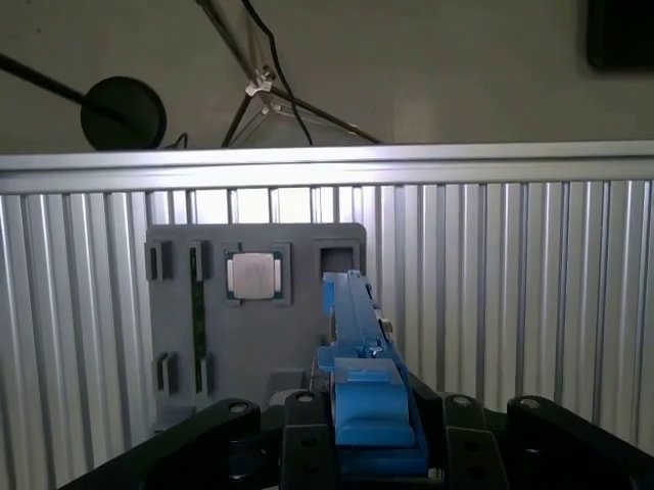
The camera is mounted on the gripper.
Which is the more faraway one, the spot at pixel column 104, row 427 or the spot at pixel column 301, row 127?
the spot at pixel column 301, row 127
Which is the more faraway one, the spot at pixel column 571, row 58 or the spot at pixel column 269, row 384?
the spot at pixel column 571, row 58
Determine the distance from the spot at pixel column 34, row 23 to the spot at pixel column 571, row 58. In cm, please. A rough figure will do. Say it as you would aloud.
one hundred fifty-eight centimetres
Looking at this photo, what's the depth of the spot at pixel column 34, row 23? In cm, please. A rough figure will do. Say it as you would aloud.
one hundred seventeen centimetres
Tell me how far into the scene the spot at pixel column 105, row 19 sits, measured from the camera. In cm, please. A rough figure will do. Say it as you would aloud.
one hundred seventeen centimetres
I want to know how far the spot at pixel column 507, row 118 is from the camera. In cm, please. A rough figure will do. Say it as you would aloud.
one hundred nineteen centimetres
